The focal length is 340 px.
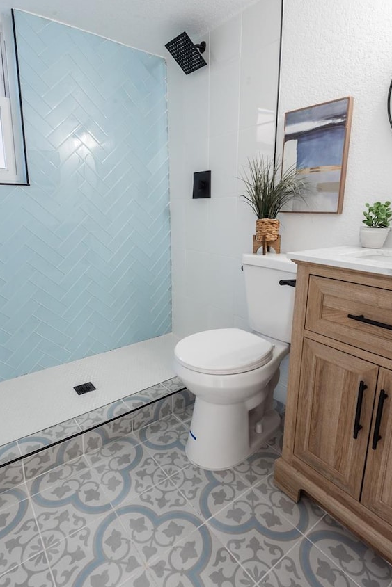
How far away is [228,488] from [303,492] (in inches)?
11.5

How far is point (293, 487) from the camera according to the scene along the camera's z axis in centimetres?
131

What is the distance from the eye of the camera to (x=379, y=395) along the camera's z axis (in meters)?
0.99

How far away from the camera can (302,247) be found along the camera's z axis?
64.1 inches

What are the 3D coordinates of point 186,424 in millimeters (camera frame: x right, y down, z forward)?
(-48, 682, 1782)

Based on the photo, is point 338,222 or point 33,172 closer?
point 338,222

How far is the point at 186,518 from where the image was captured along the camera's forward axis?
1.27m

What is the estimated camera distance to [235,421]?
58.1 inches

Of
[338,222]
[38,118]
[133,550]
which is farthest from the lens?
[38,118]

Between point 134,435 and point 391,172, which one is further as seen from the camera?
point 134,435

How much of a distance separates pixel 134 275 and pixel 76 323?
50 centimetres

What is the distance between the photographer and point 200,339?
5.02ft

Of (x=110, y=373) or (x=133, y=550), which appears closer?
(x=133, y=550)

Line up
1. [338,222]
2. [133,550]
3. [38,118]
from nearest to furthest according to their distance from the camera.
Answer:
[133,550] < [338,222] < [38,118]

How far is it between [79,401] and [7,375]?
52 cm

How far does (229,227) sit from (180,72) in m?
1.06

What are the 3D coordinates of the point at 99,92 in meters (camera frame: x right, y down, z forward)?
(-0.58, -1.20, 1.95)

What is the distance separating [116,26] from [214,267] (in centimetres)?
146

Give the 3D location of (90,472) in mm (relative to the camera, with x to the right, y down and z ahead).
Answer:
(-455, 769, 1473)

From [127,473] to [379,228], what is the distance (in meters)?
1.43

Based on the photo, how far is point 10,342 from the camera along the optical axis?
1.94 metres

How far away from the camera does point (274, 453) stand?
158 centimetres

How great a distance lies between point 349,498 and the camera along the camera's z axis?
1124mm
